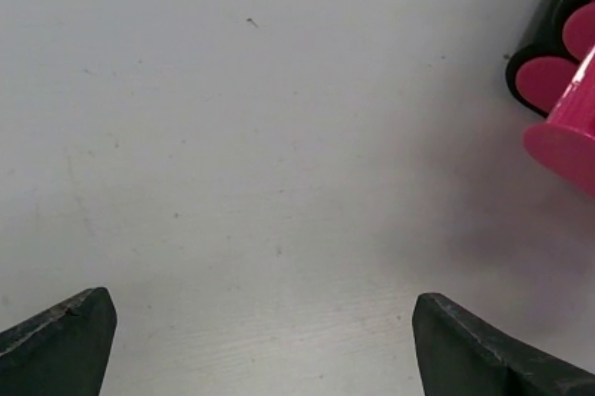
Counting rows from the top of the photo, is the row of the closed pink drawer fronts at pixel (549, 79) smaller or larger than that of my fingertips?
smaller
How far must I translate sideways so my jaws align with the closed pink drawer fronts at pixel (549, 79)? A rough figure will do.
right 20 centimeters
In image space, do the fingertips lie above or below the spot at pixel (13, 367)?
above
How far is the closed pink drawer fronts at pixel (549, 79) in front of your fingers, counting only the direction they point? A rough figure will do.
around 26 centimeters
